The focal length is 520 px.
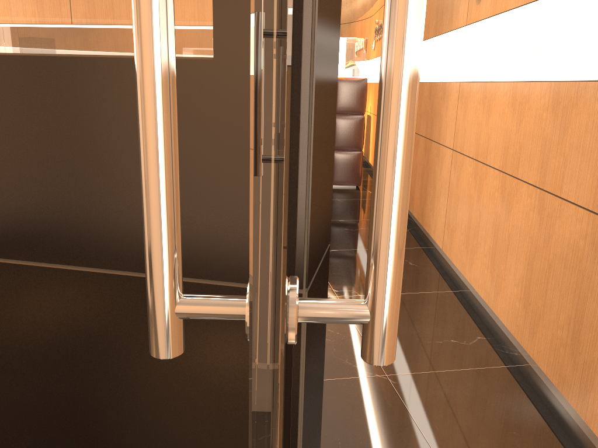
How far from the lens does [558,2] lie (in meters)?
2.45

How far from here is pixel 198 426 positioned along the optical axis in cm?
137

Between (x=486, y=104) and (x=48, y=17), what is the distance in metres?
2.84

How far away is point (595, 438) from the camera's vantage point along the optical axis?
2127mm

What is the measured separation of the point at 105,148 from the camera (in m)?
1.22

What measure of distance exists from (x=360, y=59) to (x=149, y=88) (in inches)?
273

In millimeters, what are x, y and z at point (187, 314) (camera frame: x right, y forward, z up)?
(-76, 353, -61)

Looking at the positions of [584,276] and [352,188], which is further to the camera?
[352,188]

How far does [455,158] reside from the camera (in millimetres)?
3990

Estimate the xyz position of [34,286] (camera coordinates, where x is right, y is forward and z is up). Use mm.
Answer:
(-694, 1358, -165)

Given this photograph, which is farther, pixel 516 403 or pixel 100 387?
pixel 516 403

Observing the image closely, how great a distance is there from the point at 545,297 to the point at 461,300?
1084 mm

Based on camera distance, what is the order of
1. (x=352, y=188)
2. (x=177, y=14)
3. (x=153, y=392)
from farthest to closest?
(x=352, y=188) > (x=153, y=392) > (x=177, y=14)

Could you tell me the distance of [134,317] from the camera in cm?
132

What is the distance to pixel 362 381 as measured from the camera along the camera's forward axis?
2538 mm

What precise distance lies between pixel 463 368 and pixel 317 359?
1470mm

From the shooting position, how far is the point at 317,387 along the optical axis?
1.56 meters

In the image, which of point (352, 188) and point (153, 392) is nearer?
point (153, 392)

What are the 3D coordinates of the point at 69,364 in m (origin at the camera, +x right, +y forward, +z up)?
(-0.62, 1.40, -0.38)

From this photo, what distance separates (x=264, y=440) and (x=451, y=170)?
4.03 metres

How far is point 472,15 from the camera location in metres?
3.70

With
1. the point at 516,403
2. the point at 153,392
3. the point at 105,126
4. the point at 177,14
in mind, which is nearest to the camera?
the point at 177,14

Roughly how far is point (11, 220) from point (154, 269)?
117 centimetres
